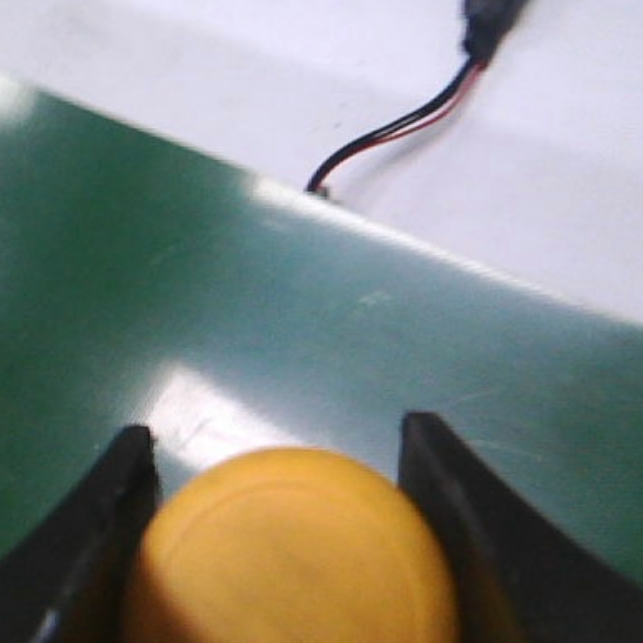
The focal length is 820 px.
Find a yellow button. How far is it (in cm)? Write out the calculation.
Pixel: (289, 563)
Opposite edges: (135, 563), (445, 563)
Size in pixels = 445 − 135 = 310 px
Real size ≈ 3.4 cm
Depth = focal length × real size ÷ size in pixels = 820 × 3.4 ÷ 310 = 9.0 cm
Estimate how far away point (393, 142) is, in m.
0.29
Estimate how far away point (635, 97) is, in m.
0.28
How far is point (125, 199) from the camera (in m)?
0.23
